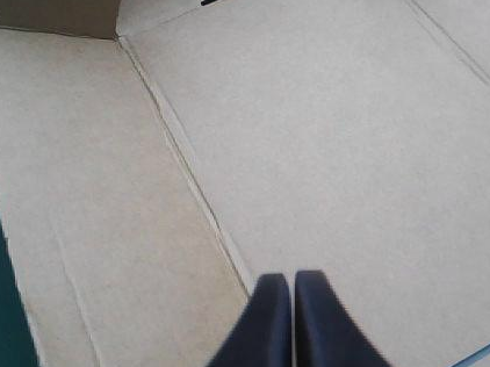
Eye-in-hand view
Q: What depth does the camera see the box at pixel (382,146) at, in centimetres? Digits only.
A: 32.6
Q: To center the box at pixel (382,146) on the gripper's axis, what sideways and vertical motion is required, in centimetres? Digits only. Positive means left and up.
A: (-5.6, -3.4)
